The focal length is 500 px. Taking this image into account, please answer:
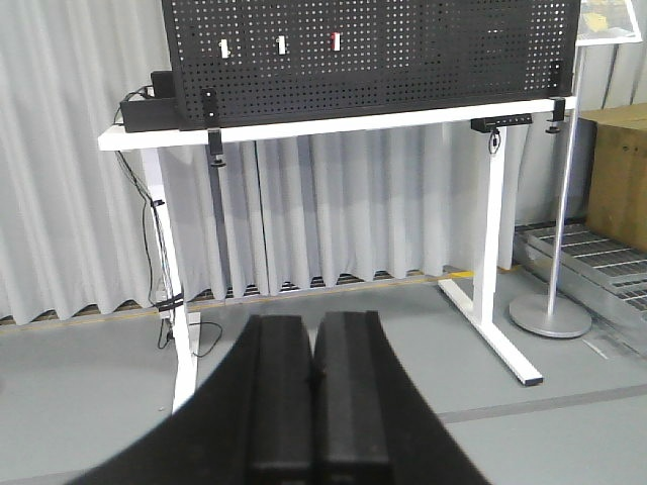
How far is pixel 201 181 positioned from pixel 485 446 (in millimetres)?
1270

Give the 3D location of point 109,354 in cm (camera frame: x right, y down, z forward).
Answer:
(-71.7, 47.2, 179.3)

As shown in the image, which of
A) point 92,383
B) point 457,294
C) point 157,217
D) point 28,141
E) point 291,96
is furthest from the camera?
point 457,294

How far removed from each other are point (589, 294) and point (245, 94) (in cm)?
144.4

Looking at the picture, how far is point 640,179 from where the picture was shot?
1.816 meters

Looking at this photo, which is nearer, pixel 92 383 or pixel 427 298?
pixel 92 383

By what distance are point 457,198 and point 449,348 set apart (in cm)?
68.1

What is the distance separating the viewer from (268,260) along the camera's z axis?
2020 mm

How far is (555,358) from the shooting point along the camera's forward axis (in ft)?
5.348

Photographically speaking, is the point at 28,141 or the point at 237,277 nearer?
the point at 28,141

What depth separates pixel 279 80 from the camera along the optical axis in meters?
1.151

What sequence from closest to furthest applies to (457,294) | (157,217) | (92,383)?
(157,217)
(92,383)
(457,294)

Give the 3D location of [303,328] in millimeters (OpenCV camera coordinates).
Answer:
(-2, 23, 106)

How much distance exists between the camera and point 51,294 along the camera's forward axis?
1.960m

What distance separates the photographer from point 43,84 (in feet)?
5.593

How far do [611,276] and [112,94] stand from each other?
6.043 feet

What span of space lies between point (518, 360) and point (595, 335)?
1.149ft

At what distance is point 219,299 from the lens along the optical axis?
6.734 ft

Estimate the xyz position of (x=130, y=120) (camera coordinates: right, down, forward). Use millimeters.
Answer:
(-416, -233, 1158)

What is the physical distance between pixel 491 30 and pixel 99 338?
1.663 m

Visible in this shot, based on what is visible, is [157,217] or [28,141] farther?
[28,141]

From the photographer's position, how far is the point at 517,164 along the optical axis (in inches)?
82.65

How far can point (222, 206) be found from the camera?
1922mm
